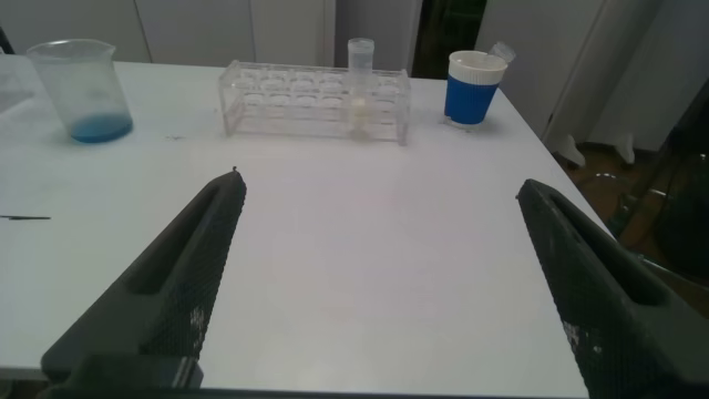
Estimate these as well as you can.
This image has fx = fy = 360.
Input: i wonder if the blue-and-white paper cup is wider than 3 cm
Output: yes
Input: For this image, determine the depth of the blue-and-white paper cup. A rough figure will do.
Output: 50 cm
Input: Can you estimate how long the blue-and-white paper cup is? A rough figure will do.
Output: 10 cm
